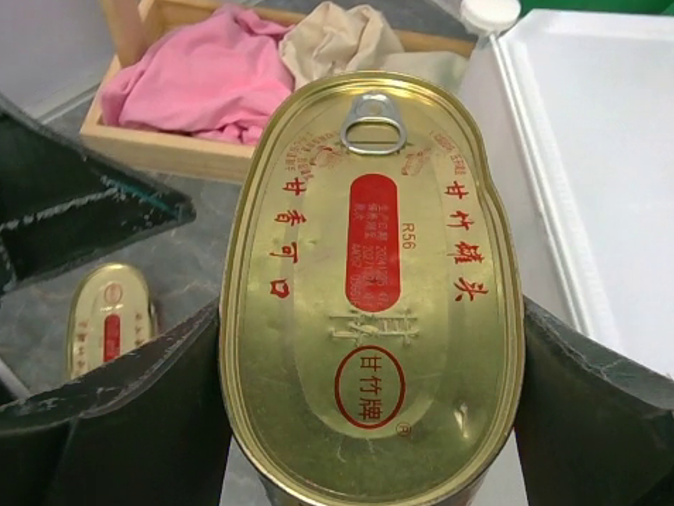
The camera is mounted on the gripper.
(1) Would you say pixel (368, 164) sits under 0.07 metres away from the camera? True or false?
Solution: false
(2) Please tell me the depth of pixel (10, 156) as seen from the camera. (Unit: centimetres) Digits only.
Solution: 21.4
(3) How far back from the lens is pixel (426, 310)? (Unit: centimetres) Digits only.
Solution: 12.1
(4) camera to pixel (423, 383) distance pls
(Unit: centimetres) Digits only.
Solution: 11.6
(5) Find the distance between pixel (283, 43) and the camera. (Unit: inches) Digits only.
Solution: 25.7
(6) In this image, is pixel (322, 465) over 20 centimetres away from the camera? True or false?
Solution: false
